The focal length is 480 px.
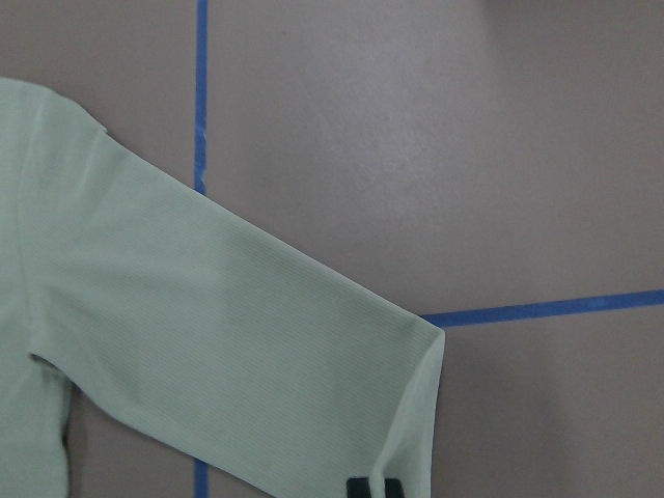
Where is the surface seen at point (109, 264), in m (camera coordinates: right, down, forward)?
(-0.178, 0.013, 0.382)

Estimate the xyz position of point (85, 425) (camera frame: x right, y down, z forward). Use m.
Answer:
(-0.179, 0.129, 0.346)

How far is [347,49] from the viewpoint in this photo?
0.42m

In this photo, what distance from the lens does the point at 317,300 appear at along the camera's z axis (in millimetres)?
355

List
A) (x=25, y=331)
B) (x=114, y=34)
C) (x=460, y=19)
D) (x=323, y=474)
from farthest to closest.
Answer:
1. (x=114, y=34)
2. (x=460, y=19)
3. (x=25, y=331)
4. (x=323, y=474)

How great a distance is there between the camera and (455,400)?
32.4 cm

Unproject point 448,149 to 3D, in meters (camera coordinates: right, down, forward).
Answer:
(0.091, -0.077, 0.380)

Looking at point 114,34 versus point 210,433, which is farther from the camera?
point 114,34

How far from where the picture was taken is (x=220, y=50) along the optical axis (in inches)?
17.11

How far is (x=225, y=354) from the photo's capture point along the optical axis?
351 millimetres

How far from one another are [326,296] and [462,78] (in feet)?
0.70

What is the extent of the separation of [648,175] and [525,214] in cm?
9.6

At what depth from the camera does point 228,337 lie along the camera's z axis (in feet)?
1.16

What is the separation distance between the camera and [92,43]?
454 mm

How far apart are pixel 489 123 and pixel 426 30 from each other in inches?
4.13

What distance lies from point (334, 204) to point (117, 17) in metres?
0.29

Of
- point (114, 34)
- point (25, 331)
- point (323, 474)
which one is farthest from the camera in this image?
point (114, 34)

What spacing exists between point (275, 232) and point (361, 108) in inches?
5.02

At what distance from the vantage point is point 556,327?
1.086ft

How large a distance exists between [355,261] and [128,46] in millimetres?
302

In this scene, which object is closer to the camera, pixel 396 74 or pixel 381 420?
pixel 381 420

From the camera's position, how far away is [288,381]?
340 millimetres

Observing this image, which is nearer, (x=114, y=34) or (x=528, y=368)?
(x=528, y=368)
